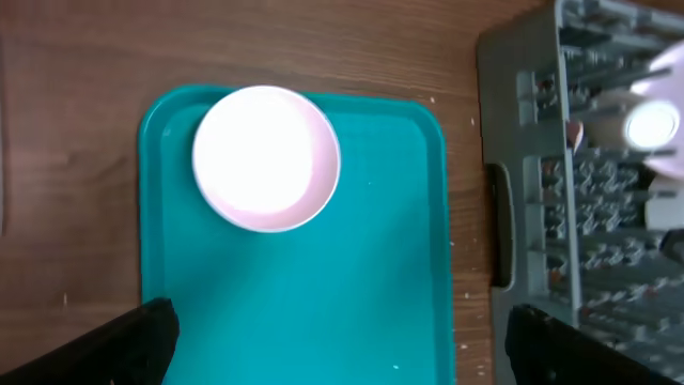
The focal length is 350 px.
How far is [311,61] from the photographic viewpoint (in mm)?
353

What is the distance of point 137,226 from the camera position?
11.39 inches

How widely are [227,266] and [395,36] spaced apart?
0.305 meters

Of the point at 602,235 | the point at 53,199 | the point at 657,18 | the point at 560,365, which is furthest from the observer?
the point at 602,235

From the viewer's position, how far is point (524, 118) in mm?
382

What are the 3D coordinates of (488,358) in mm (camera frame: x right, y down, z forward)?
(181, 203, 425)

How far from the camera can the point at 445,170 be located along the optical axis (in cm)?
38.9

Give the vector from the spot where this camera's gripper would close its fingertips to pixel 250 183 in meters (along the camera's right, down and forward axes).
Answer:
(-0.080, -0.043, 0.213)

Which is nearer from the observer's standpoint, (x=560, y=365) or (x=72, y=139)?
(x=560, y=365)

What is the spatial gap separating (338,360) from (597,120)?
1.300 ft

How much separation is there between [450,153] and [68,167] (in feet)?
1.231

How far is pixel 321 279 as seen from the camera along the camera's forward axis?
1.131 ft

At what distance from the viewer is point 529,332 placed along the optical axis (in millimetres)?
85

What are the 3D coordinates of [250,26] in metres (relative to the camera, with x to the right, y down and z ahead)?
(-0.088, -0.161, 0.331)

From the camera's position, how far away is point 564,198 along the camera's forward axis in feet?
1.133

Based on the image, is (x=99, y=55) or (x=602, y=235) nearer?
(x=99, y=55)

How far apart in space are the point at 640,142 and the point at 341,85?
348 millimetres

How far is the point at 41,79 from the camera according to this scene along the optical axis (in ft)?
0.880

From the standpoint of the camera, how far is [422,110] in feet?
1.248

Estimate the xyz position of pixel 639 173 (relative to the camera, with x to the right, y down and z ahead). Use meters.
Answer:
(0.428, -0.029, 0.494)

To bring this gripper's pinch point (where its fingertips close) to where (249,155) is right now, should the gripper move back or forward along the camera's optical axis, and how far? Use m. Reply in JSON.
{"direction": "forward", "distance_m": 0.213}

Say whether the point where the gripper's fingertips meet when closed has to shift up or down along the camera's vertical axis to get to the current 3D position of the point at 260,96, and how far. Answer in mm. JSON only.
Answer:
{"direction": "up", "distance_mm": 114}

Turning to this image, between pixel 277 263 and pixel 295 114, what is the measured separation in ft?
0.455

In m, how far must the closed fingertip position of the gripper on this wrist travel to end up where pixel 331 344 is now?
0.278

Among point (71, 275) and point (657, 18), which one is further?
point (657, 18)

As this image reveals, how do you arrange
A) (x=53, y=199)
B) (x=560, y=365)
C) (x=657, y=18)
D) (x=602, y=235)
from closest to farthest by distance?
(x=560, y=365), (x=53, y=199), (x=657, y=18), (x=602, y=235)

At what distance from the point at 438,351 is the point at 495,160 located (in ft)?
0.761
